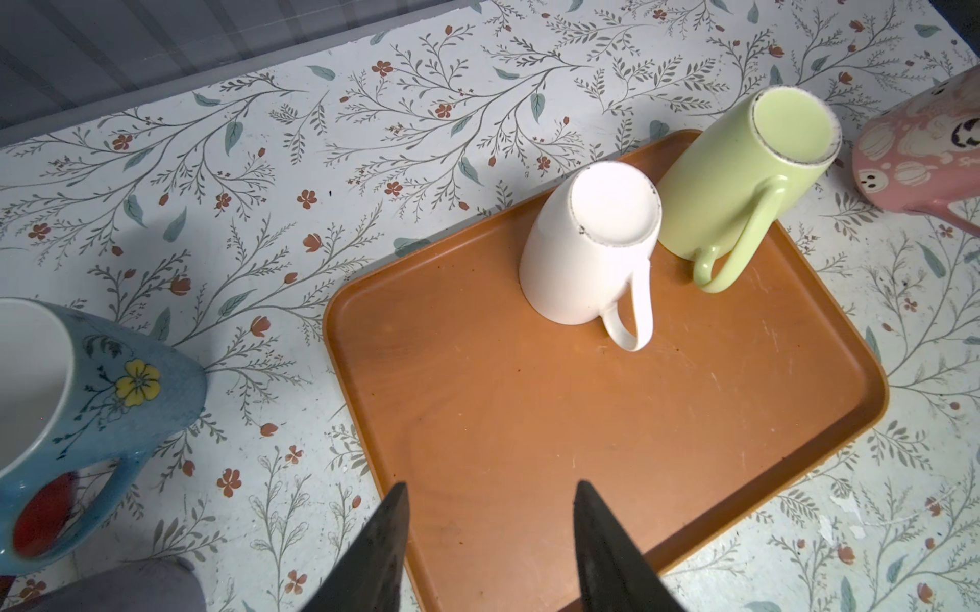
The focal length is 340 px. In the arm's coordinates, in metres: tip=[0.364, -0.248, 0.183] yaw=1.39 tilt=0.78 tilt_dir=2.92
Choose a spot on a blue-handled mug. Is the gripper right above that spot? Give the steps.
Blue-handled mug: pixel (100, 389)
Going straight down, the gripper lands at: (480, 451)
Error right in the image ≈ -0.190 m
Error up in the image ≈ 0.033 m
Image right, in the arm's axes = (cos(yaw), sin(yaw)) = (cos(1.39), sin(1.39)) = (0.180, 0.984)
Image up, in the arm's axes = (-sin(yaw), cos(yaw)) = (-0.984, 0.180)
Move = error right × image right + error up × image up = -0.190 × (0.180, 0.984) + 0.033 × (-0.984, 0.180) = (-0.067, -0.181) m
New position = tip + move = (0.364, -0.248) + (-0.067, -0.181) = (0.297, -0.429) m
Distance to move = √((-0.067)² + (-0.181)²) = 0.193 m
Lined up (within 0.02 m)? 0.193 ≥ 0.02, so no
